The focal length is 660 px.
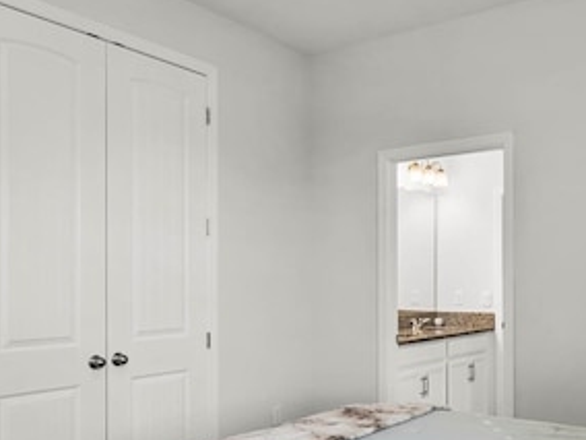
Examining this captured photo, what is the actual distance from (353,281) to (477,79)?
4.58 ft

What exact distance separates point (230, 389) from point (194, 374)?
266 mm

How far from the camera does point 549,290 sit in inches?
128

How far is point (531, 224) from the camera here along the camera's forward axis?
11.0ft

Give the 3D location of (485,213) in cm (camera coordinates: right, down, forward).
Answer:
(162, -5, 540)

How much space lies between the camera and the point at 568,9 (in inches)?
130

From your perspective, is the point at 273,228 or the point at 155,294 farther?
the point at 273,228

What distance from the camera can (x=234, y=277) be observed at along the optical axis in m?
3.82

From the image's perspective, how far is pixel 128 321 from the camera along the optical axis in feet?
10.8

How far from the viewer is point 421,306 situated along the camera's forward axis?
5722mm

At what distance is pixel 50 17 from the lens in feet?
10.3

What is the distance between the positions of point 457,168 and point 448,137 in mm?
2044

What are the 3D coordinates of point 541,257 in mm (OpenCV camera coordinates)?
(1287, 189, 3285)

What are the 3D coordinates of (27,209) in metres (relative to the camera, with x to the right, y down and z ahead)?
(-1.08, -0.03, 2.98)

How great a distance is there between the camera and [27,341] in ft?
9.64

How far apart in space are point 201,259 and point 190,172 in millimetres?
457

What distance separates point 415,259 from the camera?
5779 mm

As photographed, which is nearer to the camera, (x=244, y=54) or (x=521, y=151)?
(x=521, y=151)

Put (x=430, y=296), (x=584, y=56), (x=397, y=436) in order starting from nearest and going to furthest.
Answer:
(x=397, y=436)
(x=584, y=56)
(x=430, y=296)

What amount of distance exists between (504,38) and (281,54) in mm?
1393

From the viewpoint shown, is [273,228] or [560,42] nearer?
[560,42]

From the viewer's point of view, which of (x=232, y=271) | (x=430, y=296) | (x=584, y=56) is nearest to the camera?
(x=584, y=56)

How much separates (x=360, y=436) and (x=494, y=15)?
2.43 meters
